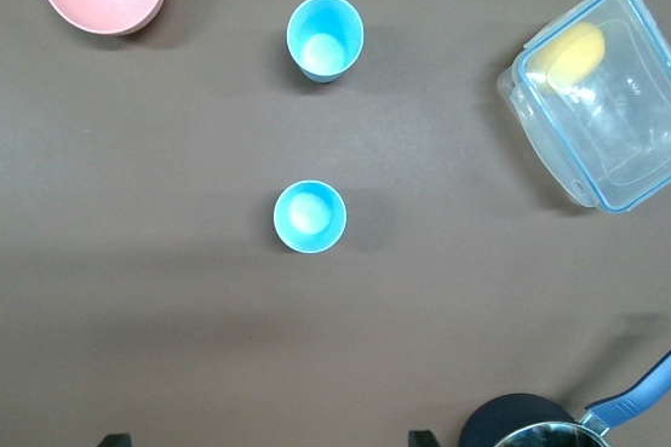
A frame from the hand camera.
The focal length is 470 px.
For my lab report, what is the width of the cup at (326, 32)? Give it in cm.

8cm

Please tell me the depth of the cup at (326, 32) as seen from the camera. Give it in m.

0.53m

